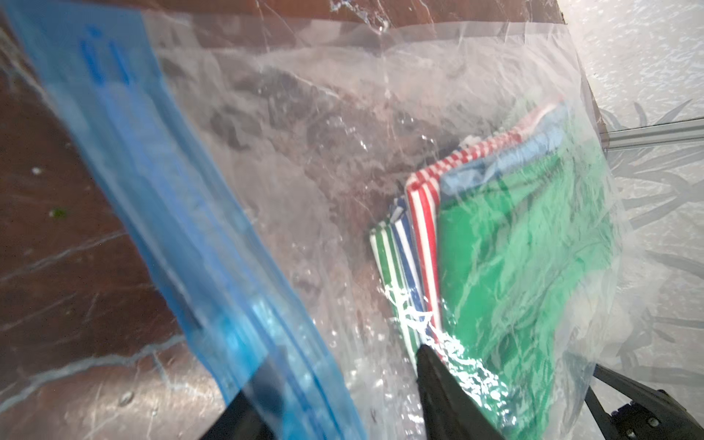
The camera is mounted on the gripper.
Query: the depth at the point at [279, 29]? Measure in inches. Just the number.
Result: 4.9
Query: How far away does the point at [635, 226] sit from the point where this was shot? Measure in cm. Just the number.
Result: 55.2
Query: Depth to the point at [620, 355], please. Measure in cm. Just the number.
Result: 51.9
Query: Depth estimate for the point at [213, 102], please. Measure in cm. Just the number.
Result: 10.9
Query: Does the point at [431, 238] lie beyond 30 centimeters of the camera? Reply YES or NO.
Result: NO
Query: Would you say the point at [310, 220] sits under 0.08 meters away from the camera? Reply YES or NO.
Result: NO
